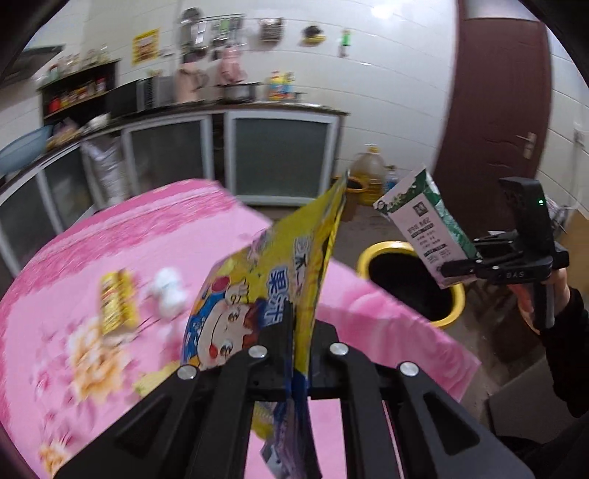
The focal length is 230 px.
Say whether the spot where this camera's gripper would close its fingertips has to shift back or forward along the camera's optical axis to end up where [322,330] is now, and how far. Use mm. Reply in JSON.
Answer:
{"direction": "back", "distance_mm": 39}

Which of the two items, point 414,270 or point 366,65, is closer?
point 414,270

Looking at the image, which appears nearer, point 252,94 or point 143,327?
point 143,327

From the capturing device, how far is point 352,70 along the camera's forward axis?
4.237 feet

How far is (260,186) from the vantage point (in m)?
1.329

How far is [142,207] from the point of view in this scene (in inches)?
19.25

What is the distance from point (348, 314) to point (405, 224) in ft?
0.501

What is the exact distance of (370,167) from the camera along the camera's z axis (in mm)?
1651

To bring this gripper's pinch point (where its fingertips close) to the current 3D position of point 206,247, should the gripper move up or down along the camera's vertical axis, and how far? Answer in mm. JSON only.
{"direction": "up", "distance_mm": 41}

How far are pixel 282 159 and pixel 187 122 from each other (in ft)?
1.996

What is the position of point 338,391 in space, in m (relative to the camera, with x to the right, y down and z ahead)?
(0.015, 0.048, 0.065)

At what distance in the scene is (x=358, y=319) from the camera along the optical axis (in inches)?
12.07

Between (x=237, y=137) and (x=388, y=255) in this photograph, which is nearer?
(x=388, y=255)

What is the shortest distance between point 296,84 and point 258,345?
1.813 metres

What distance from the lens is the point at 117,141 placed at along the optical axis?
103.3cm

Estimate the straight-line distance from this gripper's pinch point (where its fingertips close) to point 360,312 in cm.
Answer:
21.8

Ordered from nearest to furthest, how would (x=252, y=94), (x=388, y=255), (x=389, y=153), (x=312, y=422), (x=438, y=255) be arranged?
(x=312, y=422) < (x=438, y=255) < (x=388, y=255) < (x=252, y=94) < (x=389, y=153)

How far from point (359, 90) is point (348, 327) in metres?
1.817

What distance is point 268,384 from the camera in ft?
0.212

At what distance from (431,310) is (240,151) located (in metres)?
1.181

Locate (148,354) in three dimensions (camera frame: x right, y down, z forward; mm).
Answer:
(-188, 134, 225)

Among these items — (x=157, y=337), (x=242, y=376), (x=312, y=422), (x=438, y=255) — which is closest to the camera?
(x=242, y=376)

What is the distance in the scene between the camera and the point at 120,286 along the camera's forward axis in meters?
0.259

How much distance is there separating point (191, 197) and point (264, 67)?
1.398 meters

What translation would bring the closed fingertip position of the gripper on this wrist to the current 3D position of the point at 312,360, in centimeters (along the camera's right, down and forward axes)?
(0.7, 0.5, -5.6)

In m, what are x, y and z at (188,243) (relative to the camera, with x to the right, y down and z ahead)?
(-0.205, -0.015, 0.406)

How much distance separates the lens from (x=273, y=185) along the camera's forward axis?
1332mm
